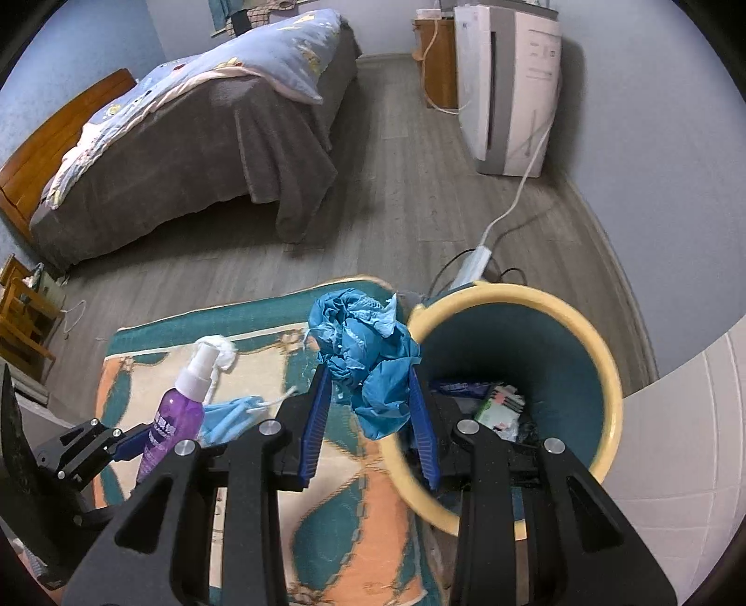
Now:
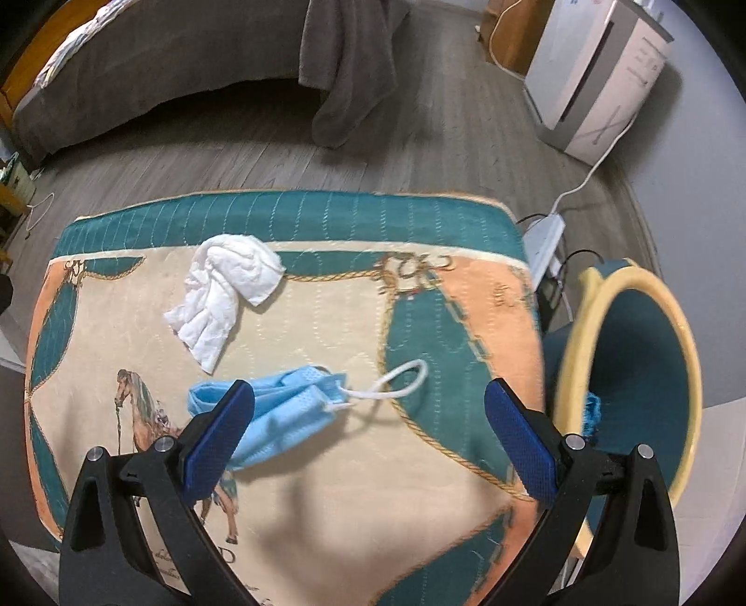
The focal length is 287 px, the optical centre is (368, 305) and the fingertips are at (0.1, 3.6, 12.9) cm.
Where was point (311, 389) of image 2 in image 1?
[242, 403]
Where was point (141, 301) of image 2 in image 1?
[170, 376]
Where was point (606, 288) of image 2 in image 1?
[424, 316]
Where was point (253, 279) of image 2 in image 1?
[221, 357]
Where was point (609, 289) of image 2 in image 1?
[428, 316]
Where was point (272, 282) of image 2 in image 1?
[231, 357]
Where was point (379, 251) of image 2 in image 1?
[279, 331]
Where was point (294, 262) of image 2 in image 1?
[241, 345]
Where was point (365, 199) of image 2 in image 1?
[272, 303]
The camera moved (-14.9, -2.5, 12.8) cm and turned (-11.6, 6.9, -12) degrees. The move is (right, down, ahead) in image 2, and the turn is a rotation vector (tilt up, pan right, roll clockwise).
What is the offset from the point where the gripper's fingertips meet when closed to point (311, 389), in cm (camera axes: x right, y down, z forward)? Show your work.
In image 1: (242, 403)
Lens distortion: too large to triangulate
Depth ≈ 13.3 cm
Right of the camera ≈ -2.8 cm
Down from the camera ≈ 4.1 cm
From the fingertips = (right, down, depth) - fingertips = (-2.8, 4.1, 13.3) - (0.1, 3.6, 12.9) = (-2.9, 0.5, 0.4) cm
Between the fingers? maybe
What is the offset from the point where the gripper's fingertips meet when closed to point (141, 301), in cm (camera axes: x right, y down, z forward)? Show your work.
In image 1: (170, 376)
Lens distortion: too large to triangulate
Depth ≈ 17.3 cm
Right of the camera ≈ -17.9 cm
Down from the camera ≈ -0.3 cm
From the fingertips = (right, down, depth) - fingertips = (-17.9, -0.3, 17.3) - (0.1, 3.6, 12.9) = (-18.0, -3.9, 4.4) cm
Between the fingers? no
